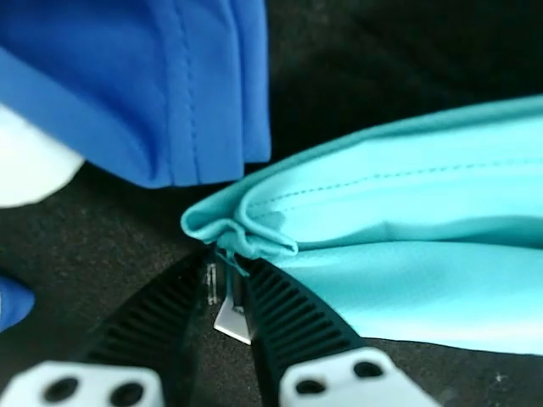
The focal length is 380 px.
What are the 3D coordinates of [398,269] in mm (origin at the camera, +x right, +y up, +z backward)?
(47, -24, -142)

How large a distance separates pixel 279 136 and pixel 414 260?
0.220 feet

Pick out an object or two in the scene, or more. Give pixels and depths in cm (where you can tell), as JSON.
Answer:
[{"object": "teal shirt", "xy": [407, 230], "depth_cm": 14.1}, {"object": "blue shirt", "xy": [153, 76]}]

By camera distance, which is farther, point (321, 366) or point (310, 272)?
point (310, 272)

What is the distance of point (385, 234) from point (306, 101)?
2.24 inches

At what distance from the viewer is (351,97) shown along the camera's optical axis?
0.12m

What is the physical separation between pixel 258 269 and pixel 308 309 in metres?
0.03

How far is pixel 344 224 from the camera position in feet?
0.45

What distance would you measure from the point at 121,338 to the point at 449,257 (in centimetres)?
11.3

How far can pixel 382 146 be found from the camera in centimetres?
12.0

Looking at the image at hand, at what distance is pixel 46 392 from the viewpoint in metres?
0.07

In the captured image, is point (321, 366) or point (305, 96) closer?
point (321, 366)

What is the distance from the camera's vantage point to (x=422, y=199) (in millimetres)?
134

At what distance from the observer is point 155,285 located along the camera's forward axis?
10.3cm

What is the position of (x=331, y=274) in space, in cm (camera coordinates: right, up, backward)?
(2.3, -2.6, -14.5)

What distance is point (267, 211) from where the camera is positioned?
0.430 ft

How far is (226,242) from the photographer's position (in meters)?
0.13
